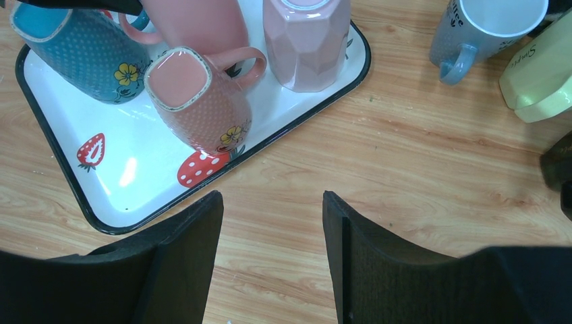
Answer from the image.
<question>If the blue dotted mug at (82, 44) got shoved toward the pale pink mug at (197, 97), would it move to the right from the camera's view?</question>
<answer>Yes</answer>
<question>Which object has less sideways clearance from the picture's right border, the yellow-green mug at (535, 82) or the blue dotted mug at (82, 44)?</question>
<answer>The yellow-green mug</answer>
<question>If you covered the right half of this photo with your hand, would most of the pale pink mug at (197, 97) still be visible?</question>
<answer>Yes</answer>
